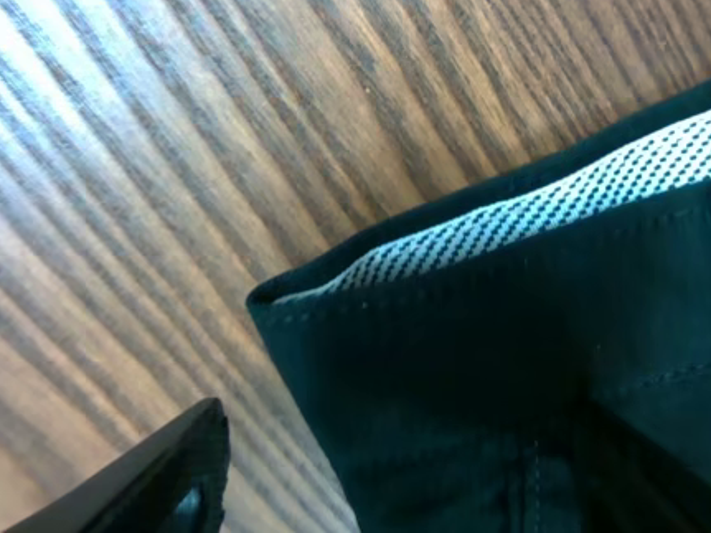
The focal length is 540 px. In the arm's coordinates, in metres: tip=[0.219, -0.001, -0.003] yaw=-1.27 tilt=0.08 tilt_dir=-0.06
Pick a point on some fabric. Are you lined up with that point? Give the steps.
Fabric: pixel (708, 316)
Spot straight below the gripper: (398, 418)
Gap right in the picture ≈ 0.054 m
Gap up in the picture ≈ 0.021 m
Picture right, in the arm's axes = (cos(yaw), sin(yaw)) = (cos(-1.27), sin(-1.27)) = (0.296, -0.955)
Picture up, in the arm's axes = (-sin(yaw), cos(yaw)) = (0.955, 0.296)
Move = gap right × picture right + gap up × picture up = 0.054 × (0.296, -0.955) + 0.021 × (0.955, 0.296) = (0.036, -0.045) m
Goal = tip + move = (0.219, -0.001) + (0.036, -0.045) = (0.255, -0.046) m
Length of the move = √(0.036² + (-0.045)²) = 0.058 m
Lined up (within 0.02 m)? 0.058 ≥ 0.02, so no
